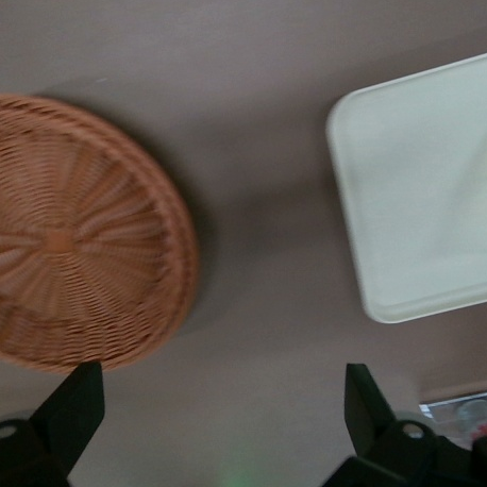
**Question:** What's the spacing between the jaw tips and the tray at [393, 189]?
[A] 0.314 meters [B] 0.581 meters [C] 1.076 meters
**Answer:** [A] 0.314 meters

